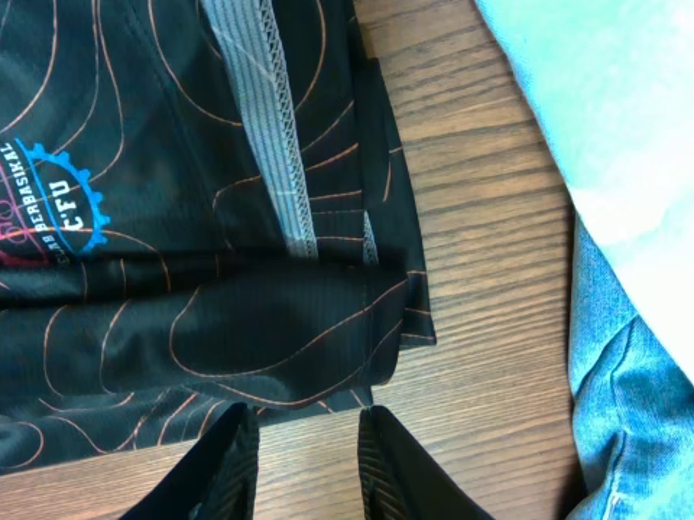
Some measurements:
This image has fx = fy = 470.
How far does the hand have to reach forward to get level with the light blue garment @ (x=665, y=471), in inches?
2.9 in
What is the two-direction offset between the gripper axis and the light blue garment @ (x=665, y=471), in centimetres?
Right by 15.4 cm; down by 9.5 cm
